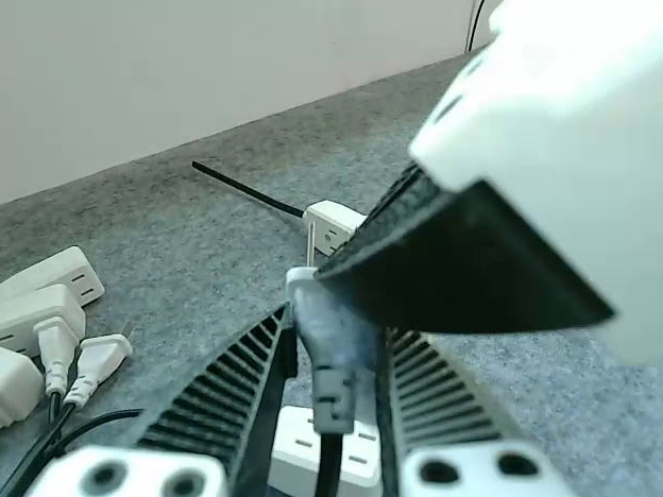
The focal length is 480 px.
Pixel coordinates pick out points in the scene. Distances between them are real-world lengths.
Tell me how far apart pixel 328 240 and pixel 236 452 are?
21.9 centimetres

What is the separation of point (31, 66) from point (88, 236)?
0.134 m

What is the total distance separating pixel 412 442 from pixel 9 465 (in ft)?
0.701

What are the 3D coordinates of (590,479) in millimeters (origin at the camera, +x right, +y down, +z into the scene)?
(104, 93, 193)

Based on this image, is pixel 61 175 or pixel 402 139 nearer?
pixel 61 175

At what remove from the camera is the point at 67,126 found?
394mm

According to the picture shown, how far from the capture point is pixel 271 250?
341 millimetres

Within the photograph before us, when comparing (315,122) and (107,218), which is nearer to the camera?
(107,218)

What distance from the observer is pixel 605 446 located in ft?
0.669

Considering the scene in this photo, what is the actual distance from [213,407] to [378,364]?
37 mm

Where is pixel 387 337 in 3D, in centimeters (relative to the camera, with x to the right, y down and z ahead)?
(1.3, 2.0, 10.9)

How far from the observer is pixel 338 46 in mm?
514

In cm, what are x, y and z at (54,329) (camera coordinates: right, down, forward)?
(-13.9, 4.1, 24.4)

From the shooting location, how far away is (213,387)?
9.6 centimetres

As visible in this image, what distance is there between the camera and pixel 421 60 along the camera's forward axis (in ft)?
1.947

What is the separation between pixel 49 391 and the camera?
22.6 centimetres

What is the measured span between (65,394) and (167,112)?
0.931 feet

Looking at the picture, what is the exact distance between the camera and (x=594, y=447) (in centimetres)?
20.4

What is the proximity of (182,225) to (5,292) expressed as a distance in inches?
5.22

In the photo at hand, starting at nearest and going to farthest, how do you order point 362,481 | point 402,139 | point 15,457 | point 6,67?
1. point 362,481
2. point 15,457
3. point 6,67
4. point 402,139

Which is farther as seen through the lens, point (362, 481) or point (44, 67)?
point (44, 67)

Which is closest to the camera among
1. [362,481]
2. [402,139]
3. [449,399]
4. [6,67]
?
[449,399]

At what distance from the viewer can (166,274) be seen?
323mm
